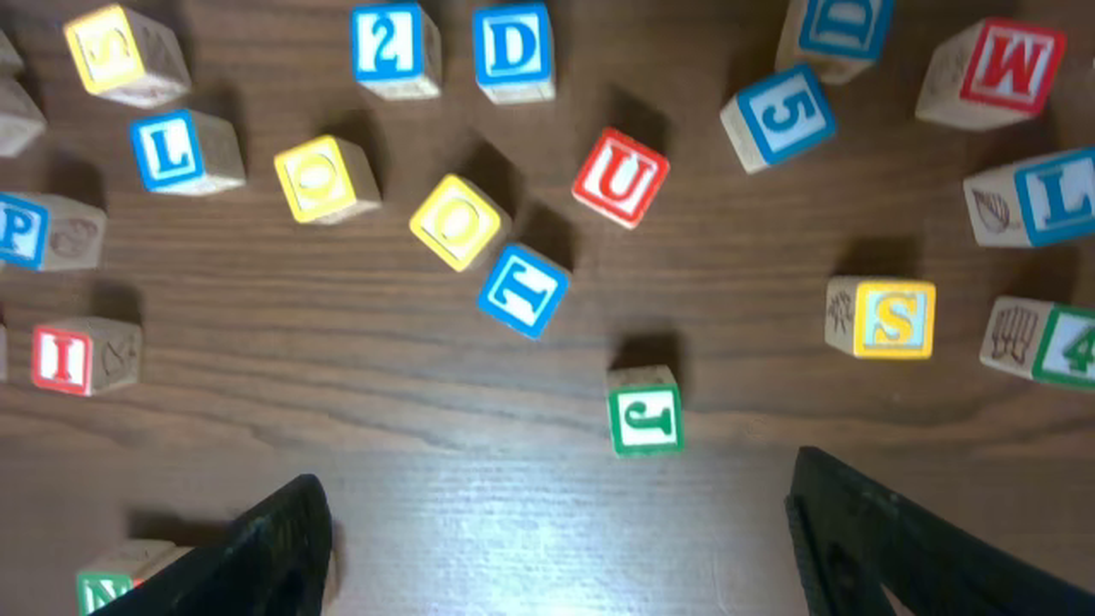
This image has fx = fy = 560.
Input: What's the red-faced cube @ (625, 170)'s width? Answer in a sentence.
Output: Measured across, the red-faced cube @ (625, 170) comes to 31 mm.
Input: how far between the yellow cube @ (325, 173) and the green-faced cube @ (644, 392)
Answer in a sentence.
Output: The distance of the yellow cube @ (325, 173) from the green-faced cube @ (644, 392) is about 164 mm.
